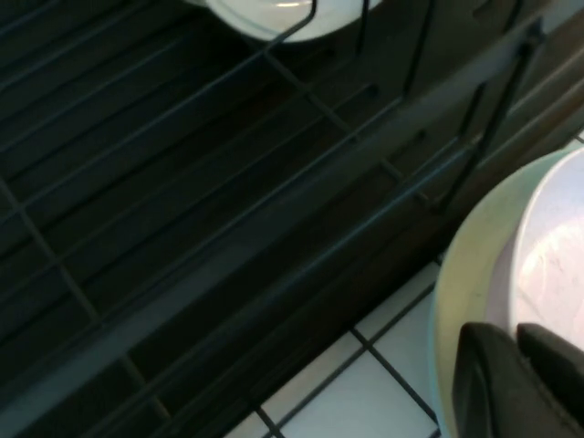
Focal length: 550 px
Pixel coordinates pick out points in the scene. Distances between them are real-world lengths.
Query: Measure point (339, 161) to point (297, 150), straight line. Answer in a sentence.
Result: distance from point (339, 161) to point (297, 150) is roughly 14.3 centimeters
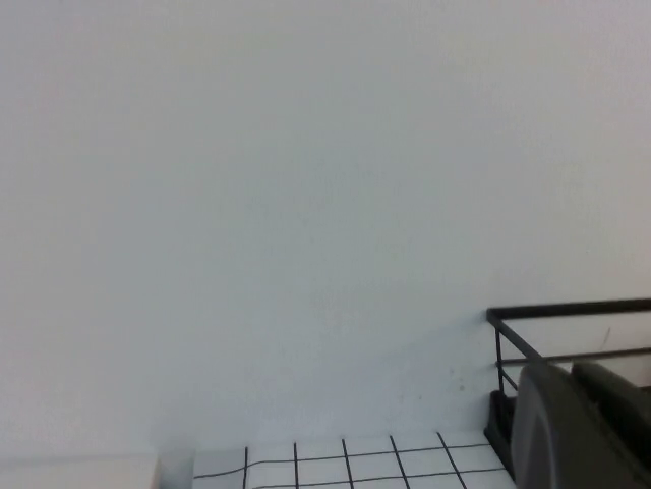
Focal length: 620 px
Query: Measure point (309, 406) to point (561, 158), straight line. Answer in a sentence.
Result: distance from point (309, 406) to point (561, 158) is roughly 32.8 centimeters
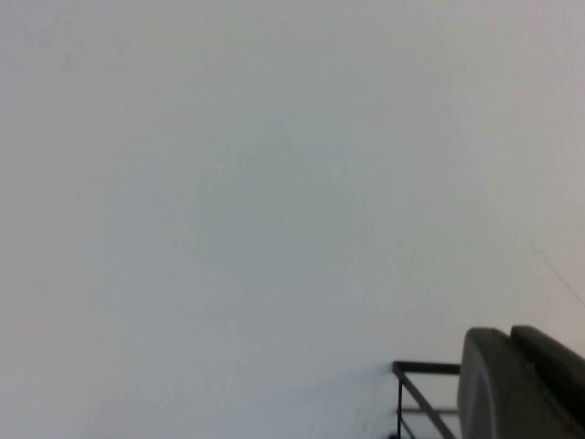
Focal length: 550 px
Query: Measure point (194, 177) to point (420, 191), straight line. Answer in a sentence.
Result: distance from point (194, 177) to point (420, 191) is roughly 22.8 centimeters
